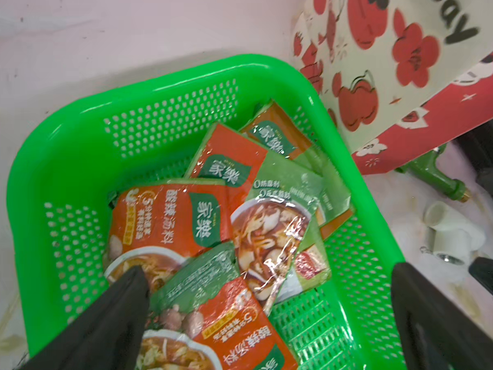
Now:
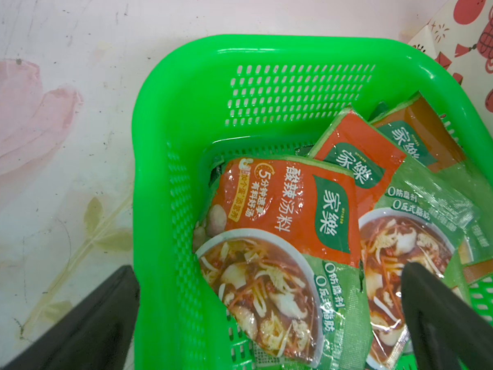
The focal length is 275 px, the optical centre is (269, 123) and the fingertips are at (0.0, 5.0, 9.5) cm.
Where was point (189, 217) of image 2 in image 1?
[95, 247]
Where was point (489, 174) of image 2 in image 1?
[330, 152]
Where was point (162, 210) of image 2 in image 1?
[44, 262]
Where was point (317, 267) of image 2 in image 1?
[196, 263]
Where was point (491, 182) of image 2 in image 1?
[331, 158]
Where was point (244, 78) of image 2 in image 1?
[116, 124]
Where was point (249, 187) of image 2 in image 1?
[136, 215]
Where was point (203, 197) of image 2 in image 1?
[106, 226]
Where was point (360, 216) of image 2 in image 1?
[233, 212]
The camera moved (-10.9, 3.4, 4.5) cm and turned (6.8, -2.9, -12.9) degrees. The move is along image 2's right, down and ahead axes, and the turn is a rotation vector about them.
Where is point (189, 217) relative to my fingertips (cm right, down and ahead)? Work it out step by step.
In image 1: (95, 247)
Lens distortion: small
Corrected for the turn = (95, 247) rotated by (-6.8, 2.9, 12.9) degrees = (78, 241)
Parallax in x = 78 - 189 = -111 px
Pixels from centre = 78 - 269 = -191 px
Depth = (focal length * move right - pixels from centre * move ahead) / parallax = (275 * (-10.9) - (-191) * 4.5) / (-111) = (-2997.5 - (-859.5)) / (-111) = -2138 / (-111) = 19.3 cm
Right of the camera ≈ -5.7 cm
Down from the camera ≈ 6.2 cm
From the fingertips = (right, down, depth) - fingertips = (-5.7, 6.2, 19.3) - (0.0, 5.0, 9.5) = (-5.7, 1.2, 9.8) cm
Between the fingers? no
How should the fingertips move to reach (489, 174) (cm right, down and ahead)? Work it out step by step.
In image 1: (330, 152)
Lens distortion: small
Corrected for the turn = (330, 152) rotated by (-6.8, 2.9, 12.9) degrees = (334, 201)
Parallax in x = 334 - 489 = -155 px
Pixels from centre = 334 - 269 = 65 px
Depth = (focal length * move right - pixels from centre * move ahead) / parallax = (275 * (-10.9) - 65 * 4.5) / (-155) = (-2997.5 - 292.5) / (-155) = -3290 / (-155) = 21.2 cm
Right of the camera ≈ 17.0 cm
Down from the camera ≈ 3.7 cm
From the fingertips = (right, down, depth) - fingertips = (17.0, 3.7, 21.2) - (0.0, 5.0, 9.5) = (17.0, -1.3, 11.7) cm
Between the fingers? no
